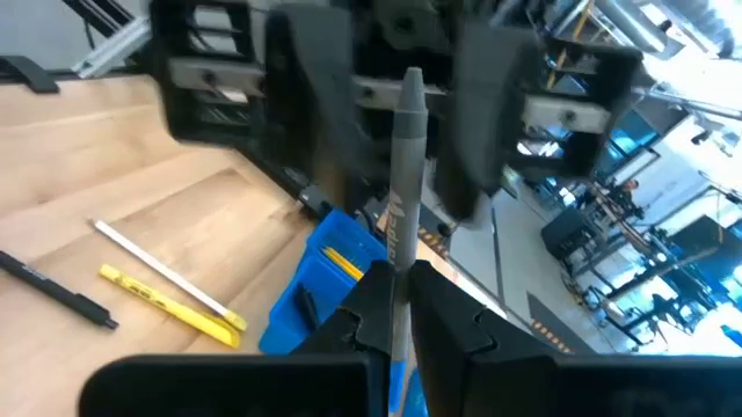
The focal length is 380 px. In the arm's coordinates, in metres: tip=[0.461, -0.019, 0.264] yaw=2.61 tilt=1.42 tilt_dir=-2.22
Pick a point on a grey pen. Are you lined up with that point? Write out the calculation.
Grey pen: at (404, 174)
Spot straight below the gripper: below the picture
Offset right in the picture: about -0.022 m
Offset up in the picture: about 0.000 m
Picture right, in the arm's axes = (cos(yaw), sin(yaw)) = (cos(2.61), sin(2.61)) = (-0.862, 0.507)
Picture up, in the arm's axes = (-sin(yaw), cos(yaw)) = (-0.507, -0.862)
Move = offset right * picture right + offset up * picture up = -0.022 * (-0.862, 0.507) + 0.000 * (-0.507, -0.862) = (0.019, -0.011) m
Target = tip + move = (0.461, -0.019) + (0.019, -0.011) = (0.480, -0.030) m
Distance to move = sqrt(0.019^2 + (-0.011)^2) = 0.022 m
Lined up (within 0.02 m)? 0.022 >= 0.02, so no
